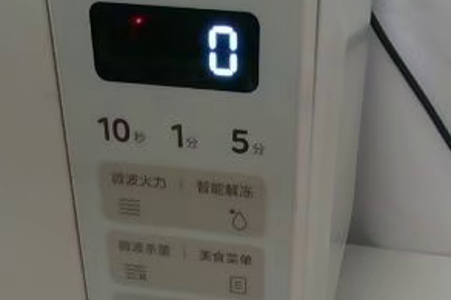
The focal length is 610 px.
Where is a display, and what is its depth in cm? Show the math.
Position in the image: (163, 46)
Opposite edges: (92, 41), (258, 52)
Span in pixels = √((258 − 92)² + (52 − 41)²) = 166 px
True span ≈ 5.2 cm
Depth = focal length × true span ÷ span in pixels = 610 × 5.2 ÷ 166 = 19.1 cm
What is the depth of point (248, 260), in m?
0.21
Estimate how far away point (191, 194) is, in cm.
20.6
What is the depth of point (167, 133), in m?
0.20
